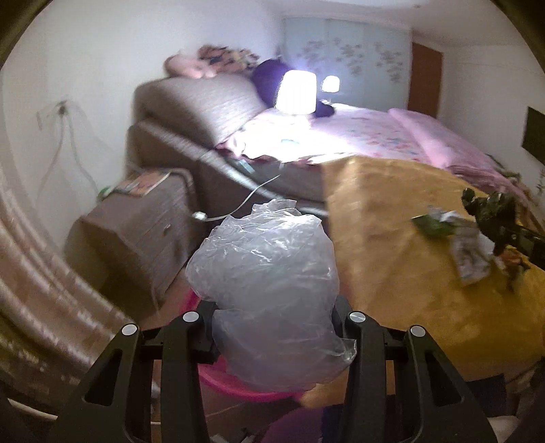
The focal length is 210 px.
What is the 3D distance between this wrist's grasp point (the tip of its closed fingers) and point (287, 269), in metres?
0.04

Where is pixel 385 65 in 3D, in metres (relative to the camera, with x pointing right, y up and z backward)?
(1.880, 2.678, -2.330)

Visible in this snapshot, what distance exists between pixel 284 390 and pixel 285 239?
2.79 inches

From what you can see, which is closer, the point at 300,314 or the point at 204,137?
the point at 300,314

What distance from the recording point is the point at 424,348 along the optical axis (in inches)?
2.04

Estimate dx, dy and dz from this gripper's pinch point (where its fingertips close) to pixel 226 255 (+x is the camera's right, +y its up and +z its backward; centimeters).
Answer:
(-2.3, 2.1, 3.0)

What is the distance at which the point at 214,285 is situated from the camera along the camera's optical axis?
9.5cm

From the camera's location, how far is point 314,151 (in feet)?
2.90

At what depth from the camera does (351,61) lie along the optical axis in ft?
8.26

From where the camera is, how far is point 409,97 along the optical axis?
252.2cm

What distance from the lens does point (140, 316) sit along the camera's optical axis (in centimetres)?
75.4

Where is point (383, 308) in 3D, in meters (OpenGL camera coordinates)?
(0.112, -0.082, -0.181)

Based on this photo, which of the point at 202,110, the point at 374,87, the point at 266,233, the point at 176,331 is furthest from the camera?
the point at 374,87

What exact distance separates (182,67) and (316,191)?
1.05 meters

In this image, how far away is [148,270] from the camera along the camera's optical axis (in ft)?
2.29

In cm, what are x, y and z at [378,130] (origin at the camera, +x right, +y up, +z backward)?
(74.1, 67.7, -122.9)

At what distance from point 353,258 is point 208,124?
3.001 feet

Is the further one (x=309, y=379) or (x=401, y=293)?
(x=401, y=293)

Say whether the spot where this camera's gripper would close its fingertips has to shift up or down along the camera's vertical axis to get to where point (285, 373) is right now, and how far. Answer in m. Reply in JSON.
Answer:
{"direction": "down", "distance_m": 0.025}

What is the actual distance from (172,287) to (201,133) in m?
0.74

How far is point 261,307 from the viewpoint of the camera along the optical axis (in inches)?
3.22

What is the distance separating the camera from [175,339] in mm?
63

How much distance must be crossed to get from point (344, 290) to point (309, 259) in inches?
6.23

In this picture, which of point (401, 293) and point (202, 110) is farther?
point (202, 110)

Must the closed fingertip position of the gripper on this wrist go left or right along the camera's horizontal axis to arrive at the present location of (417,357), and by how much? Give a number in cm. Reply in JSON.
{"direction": "right", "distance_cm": 5.0}

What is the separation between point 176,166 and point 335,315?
1.00 m

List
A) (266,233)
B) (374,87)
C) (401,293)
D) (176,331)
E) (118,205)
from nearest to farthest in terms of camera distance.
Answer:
(176,331)
(266,233)
(401,293)
(118,205)
(374,87)
